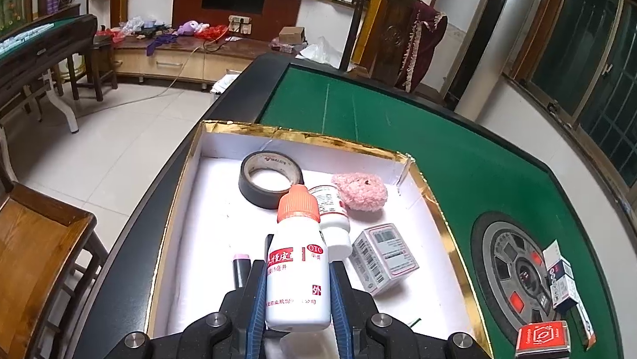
With y pointing up, when moving the mouse from the pink puff at 364,192 to the white bottle at 298,304, is the vertical offset positive or negative?
=> negative
Suppose a caption reads 'the pink puff at 364,192 appears on the right side of the tape roll at 259,196'. Is the caption correct?
=> yes
If a detector's box for the pink puff at 364,192 landed squarely on the tape roll at 259,196, is the box displaced to the left or right of where it belongs?
=> left
Compared with the white bottle at 298,304, does the tape roll at 259,196 need the focus ring turned more toward infinity?
=> yes
